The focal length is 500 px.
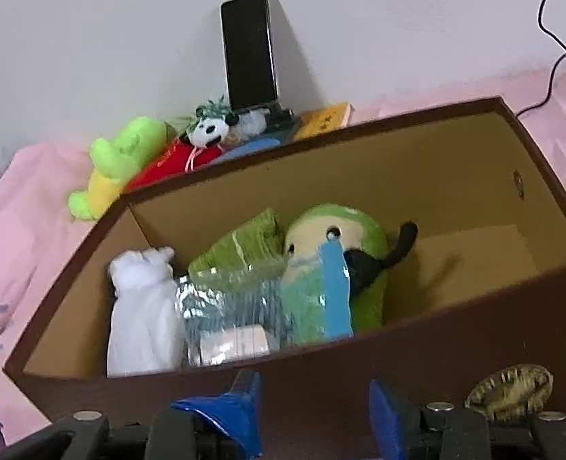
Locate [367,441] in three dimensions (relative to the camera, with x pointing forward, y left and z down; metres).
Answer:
(0.228, -0.040, 0.102)

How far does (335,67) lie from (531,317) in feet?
1.801

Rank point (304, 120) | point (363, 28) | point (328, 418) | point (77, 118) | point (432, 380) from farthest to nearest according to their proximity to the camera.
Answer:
point (77, 118)
point (304, 120)
point (363, 28)
point (328, 418)
point (432, 380)

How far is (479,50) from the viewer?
595 mm

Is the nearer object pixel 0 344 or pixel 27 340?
pixel 27 340

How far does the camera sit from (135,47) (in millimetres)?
706

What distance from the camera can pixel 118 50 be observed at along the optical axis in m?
0.713

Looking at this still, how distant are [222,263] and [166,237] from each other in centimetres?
10.4

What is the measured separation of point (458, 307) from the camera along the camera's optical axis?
0.171 metres

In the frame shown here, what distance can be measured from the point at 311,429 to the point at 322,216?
147 millimetres

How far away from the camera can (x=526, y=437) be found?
7.9cm

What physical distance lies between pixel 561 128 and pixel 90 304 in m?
0.458

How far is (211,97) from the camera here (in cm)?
72.7

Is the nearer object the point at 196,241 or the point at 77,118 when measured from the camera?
the point at 196,241

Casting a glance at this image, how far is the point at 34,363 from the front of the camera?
0.272m

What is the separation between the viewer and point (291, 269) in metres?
0.309

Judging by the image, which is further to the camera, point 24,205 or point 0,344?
point 24,205

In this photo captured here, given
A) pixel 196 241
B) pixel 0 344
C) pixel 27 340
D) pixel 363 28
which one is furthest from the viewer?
pixel 363 28

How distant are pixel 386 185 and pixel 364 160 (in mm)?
25

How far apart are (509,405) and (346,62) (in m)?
0.544

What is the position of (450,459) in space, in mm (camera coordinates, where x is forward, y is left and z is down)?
(70, -26, 36)

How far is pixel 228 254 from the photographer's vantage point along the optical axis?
1.094ft

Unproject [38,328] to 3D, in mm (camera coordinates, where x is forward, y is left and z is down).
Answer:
(286, 153, 59)
